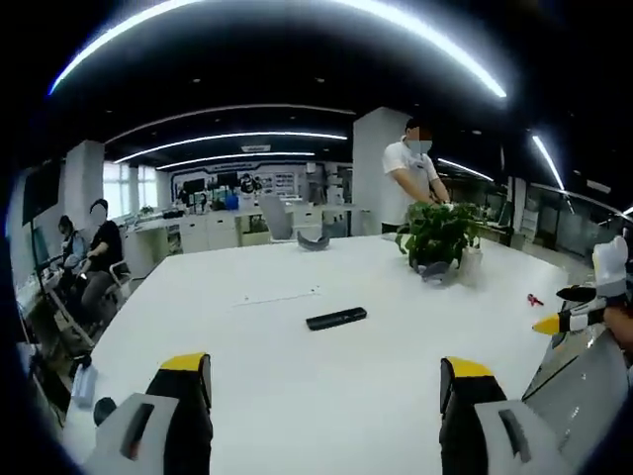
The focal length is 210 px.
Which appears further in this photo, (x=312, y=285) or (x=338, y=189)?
(x=338, y=189)

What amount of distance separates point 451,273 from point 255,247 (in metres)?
0.942

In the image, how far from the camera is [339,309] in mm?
527

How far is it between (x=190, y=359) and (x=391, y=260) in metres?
0.857

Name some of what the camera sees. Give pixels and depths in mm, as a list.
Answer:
- white round table (297,376): 317 mm
- white power strip (279,296): 592 mm
- black remote control (336,319): 479 mm

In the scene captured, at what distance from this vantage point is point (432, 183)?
4.589 feet

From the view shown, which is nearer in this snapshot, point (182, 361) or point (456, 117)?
point (182, 361)

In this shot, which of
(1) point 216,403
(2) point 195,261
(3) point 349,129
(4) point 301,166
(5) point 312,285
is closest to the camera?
(1) point 216,403

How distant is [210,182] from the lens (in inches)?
162.51

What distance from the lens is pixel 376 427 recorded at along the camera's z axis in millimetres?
211

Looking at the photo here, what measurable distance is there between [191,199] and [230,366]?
4.767 meters

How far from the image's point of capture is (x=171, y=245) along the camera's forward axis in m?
2.649

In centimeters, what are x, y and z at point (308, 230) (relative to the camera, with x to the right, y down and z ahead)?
(-23.6, -27.3, 264.1)

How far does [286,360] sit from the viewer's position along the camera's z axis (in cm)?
35.3

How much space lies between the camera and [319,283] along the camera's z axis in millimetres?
670

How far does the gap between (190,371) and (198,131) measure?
429.0 cm

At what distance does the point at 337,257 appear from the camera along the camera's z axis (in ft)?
2.997

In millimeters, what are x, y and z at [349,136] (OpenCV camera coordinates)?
(467, -2355, 3787)
